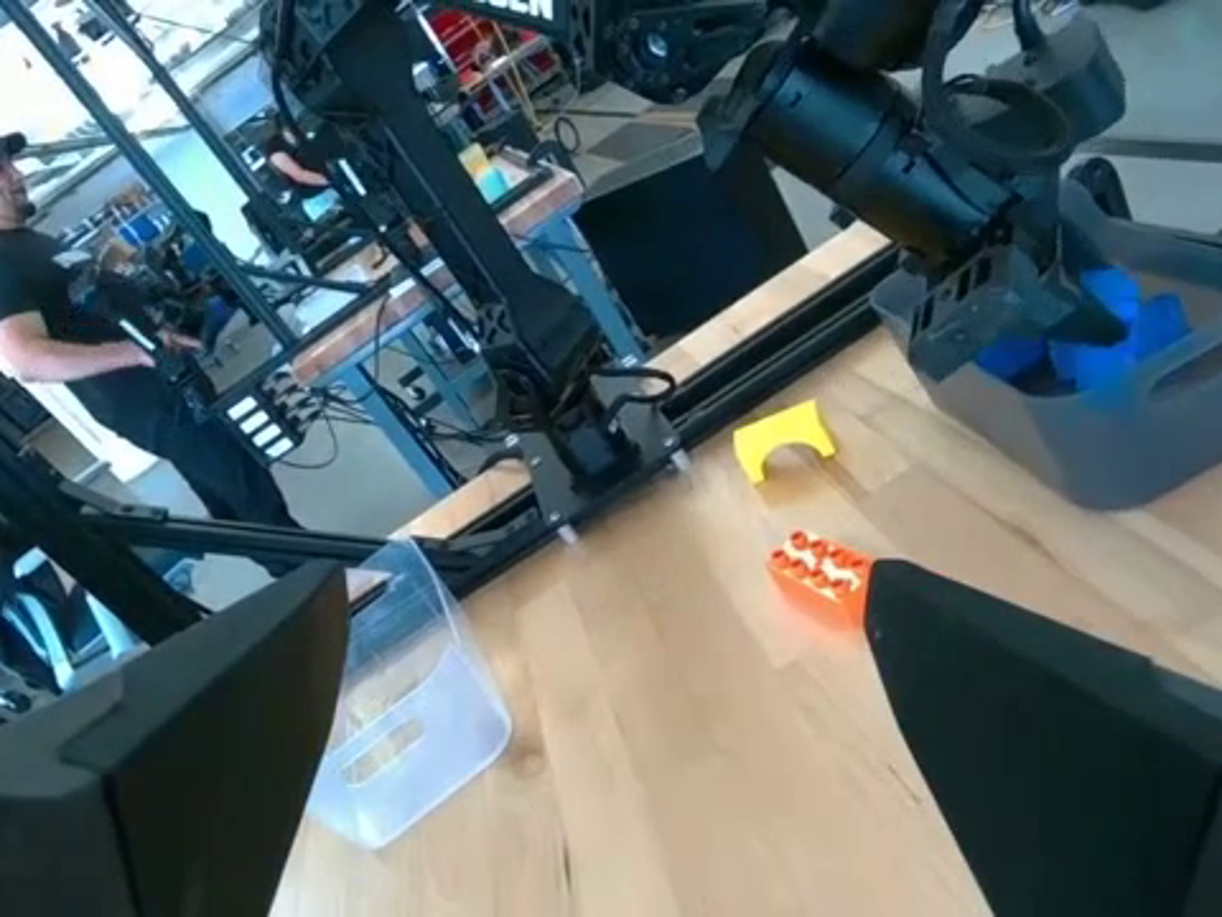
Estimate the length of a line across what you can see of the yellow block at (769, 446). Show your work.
Physical size ~ 6.0 cm
Edge pixels: (740, 458), (823, 427)
Size in the image = sqrt((823 - 740)**2 + (458 - 427)**2) = 89 px
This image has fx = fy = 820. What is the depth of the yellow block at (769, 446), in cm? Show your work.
Distance from the camera = focal length * physical size / size in the image = 820 * 6.0 / 89 = 55.3 cm
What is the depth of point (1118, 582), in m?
0.37
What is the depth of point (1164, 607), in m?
0.35
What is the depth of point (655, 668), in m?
0.50
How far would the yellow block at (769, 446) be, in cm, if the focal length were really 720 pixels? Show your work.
Distance from the camera = focal length * physical size / size in the image = 720 * 6.0 / 89 = 48.5 cm
